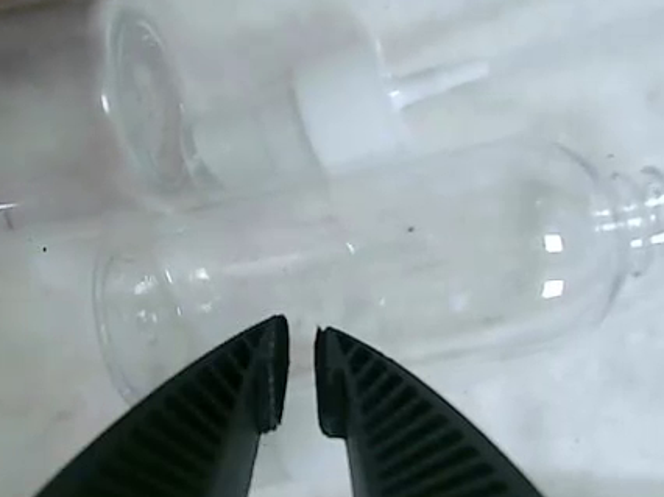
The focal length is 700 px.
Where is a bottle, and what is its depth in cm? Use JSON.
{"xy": [499, 246], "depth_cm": 15.5}
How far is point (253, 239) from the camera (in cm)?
15.7
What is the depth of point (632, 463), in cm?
17.7
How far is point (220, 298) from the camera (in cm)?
16.2
